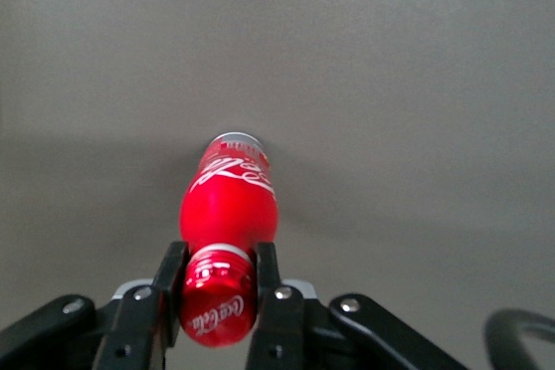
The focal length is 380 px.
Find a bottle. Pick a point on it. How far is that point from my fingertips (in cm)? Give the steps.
Where the fingertips would meet: pixel (217, 263), depth ≈ 15.5 cm
Bottle: pixel (229, 215), depth ≈ 15.9 cm
Forward = object depth − fingertip depth = 15.9 − 15.5 = 0.4 cm
Right of the fingertips ≈ 0.5 cm
Down from the fingertips ≈ -1.9 cm
Straight-line distance = √(forward² + right² + down²) = √(0.4² + 0.5² + (-1.9)²) = 2.0 cm
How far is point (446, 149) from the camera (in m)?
0.301
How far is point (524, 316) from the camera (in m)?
0.322
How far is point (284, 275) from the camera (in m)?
0.320
